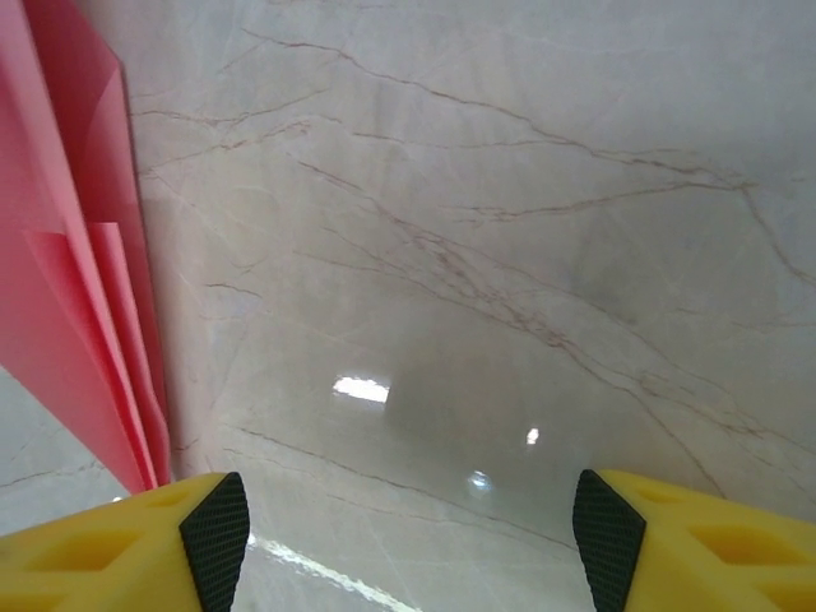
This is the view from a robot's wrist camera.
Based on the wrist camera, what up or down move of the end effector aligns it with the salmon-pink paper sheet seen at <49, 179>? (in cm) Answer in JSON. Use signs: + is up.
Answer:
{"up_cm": 4}
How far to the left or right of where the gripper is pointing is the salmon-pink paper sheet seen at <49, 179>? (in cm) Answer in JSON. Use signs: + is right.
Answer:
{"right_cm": -10}
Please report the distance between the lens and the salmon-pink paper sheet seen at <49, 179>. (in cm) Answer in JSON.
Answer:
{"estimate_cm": 14}
